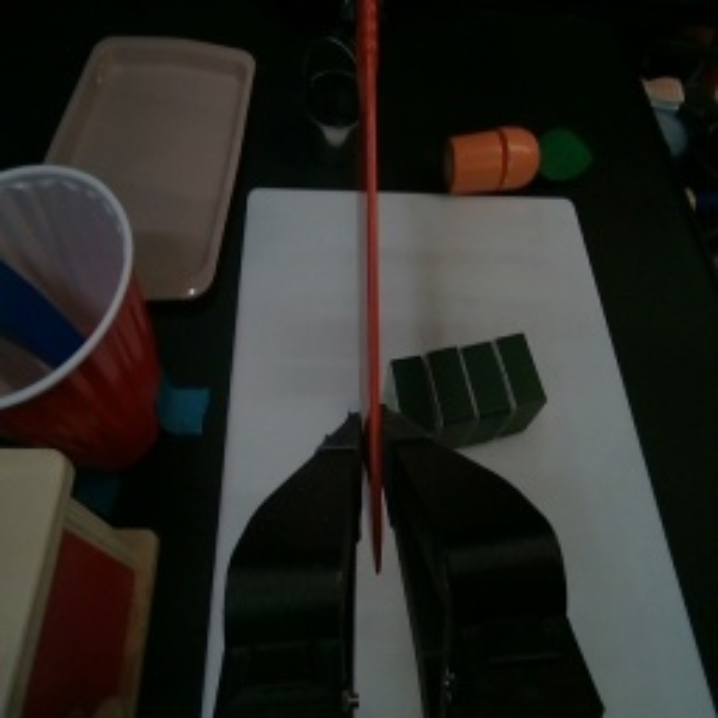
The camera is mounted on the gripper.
1. Which object has the greater depth, the surface at (657, 323) or the surface at (436, 105)? Answer in a sentence.
Of the two, the surface at (657, 323) and the surface at (436, 105), the farther is the surface at (436, 105).
2. How far from the camera would you say the surface at (51, 192) is in millimeters? Answer in a sentence.
In camera coordinates, the surface at (51, 192) has a depth of 217 millimetres.
3. What's the camera's distance to the surface at (267, 82) in millimeters? Answer in a sentence.
From the lens, the surface at (267, 82) is about 401 millimetres away.
